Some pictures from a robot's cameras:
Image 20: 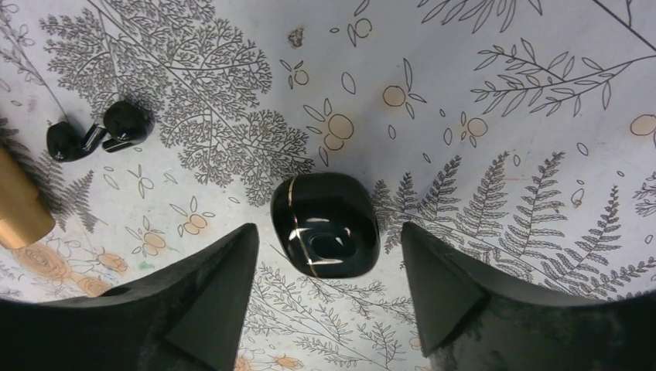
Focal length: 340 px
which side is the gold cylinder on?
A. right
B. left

B

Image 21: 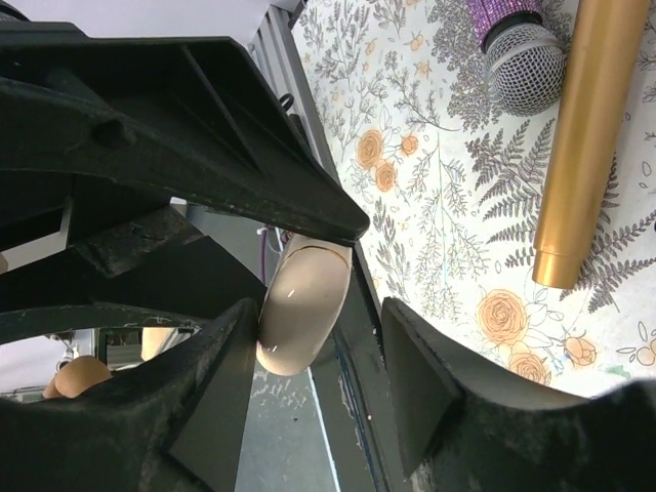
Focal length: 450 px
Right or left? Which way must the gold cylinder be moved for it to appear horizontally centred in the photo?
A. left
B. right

A

